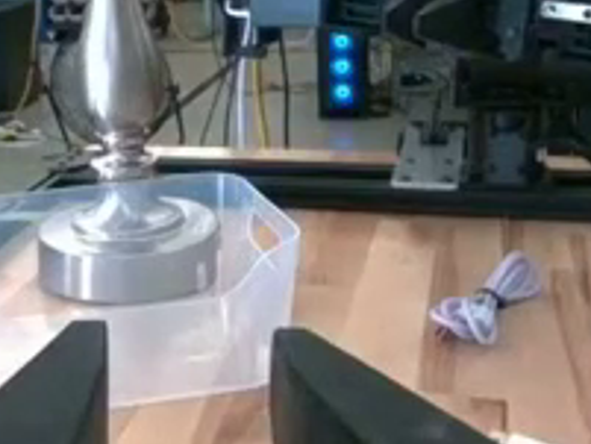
Out of the point at (104, 163) and the point at (421, 113), which one is the farther away? The point at (421, 113)
The point at (104, 163) is how far from the point at (224, 342), in mm? 177 millimeters
From the camera's viewpoint, is the point at (280, 298) closer in than the point at (24, 407)? Yes or no? No
what is the distance from camera to the point at (483, 395) minus the distance to the point at (304, 398)
(in mm) 366 millimeters
distance camera the point at (224, 342)
(in mm) 486 millimeters
Can you estimate how far the point at (280, 298) is from the point at (24, 407), in mm? 421 millimeters
